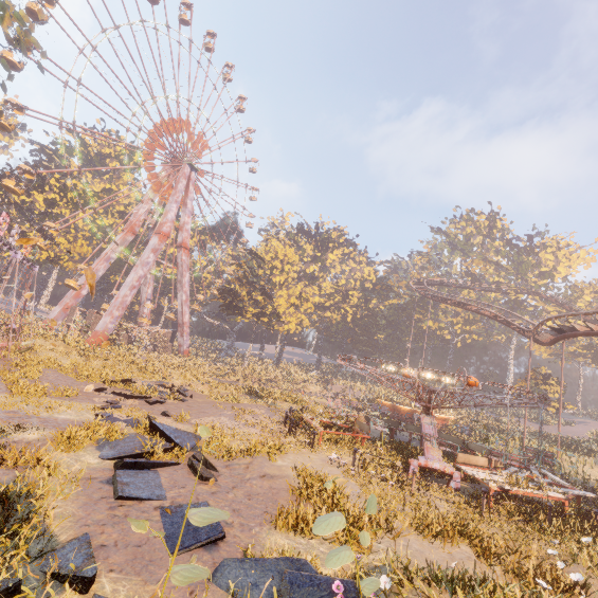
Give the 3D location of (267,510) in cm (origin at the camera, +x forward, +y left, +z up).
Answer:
(812, 76, -496)

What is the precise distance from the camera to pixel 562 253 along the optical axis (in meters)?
59.1

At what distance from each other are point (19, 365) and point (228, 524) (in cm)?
1842

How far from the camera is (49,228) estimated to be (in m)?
34.7

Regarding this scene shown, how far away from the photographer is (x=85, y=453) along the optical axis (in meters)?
8.99

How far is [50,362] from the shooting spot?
2065 cm

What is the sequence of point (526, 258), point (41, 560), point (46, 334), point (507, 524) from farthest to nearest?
point (526, 258) > point (46, 334) > point (507, 524) > point (41, 560)

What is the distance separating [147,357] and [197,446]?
31558 millimetres

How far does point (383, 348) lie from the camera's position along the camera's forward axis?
75.2m

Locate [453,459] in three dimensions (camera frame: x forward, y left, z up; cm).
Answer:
(1745, -780, -811)

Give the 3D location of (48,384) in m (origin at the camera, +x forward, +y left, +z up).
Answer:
(14.45, 10.67, -3.62)

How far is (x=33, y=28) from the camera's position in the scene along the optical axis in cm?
1765

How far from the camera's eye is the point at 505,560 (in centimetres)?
742

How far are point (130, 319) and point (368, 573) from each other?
6729cm

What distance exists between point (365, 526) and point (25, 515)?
625 centimetres

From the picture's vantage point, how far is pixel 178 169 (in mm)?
49915

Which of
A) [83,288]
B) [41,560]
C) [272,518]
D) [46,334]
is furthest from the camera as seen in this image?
[83,288]

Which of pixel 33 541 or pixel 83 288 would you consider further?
pixel 83 288

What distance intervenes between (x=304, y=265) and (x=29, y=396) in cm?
5298

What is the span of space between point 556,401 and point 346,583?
43.8 meters

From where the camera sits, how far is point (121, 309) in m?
37.8

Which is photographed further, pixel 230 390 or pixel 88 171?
pixel 88 171

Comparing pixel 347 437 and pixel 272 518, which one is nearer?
pixel 272 518
